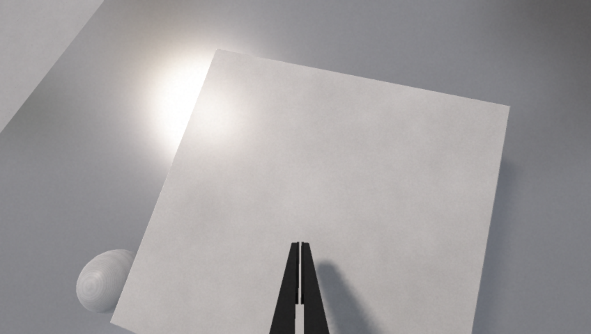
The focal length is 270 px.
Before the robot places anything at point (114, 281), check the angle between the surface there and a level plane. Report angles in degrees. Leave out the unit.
39
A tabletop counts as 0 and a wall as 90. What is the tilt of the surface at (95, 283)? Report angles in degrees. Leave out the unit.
11
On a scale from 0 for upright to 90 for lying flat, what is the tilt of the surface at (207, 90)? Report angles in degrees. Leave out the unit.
90
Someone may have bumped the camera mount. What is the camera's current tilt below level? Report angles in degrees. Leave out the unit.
75
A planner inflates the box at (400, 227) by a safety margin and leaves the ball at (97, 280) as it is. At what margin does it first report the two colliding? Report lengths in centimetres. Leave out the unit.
0.9
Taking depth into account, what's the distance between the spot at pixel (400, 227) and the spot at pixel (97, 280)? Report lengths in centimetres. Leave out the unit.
19.1
